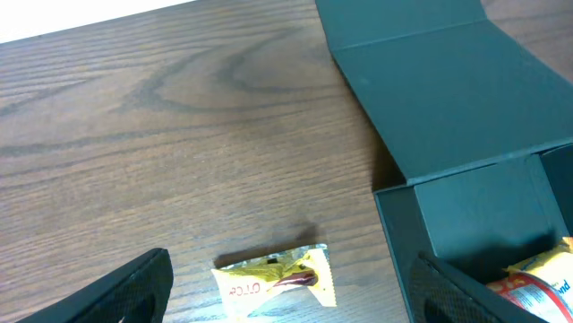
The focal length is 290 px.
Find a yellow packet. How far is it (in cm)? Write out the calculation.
Position in the image: (257, 278)
Endpoints: (220, 292), (331, 274)
Size in the image = √((331 - 220)² + (292 - 274)²) = 112 px
Real size ≈ 10.2 cm
Distance = focal length · real size / size in the image = 290 · 10.2 / 112 = 26.4 cm
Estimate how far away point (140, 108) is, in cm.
30.8
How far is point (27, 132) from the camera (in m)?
0.296
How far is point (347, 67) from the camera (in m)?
0.311
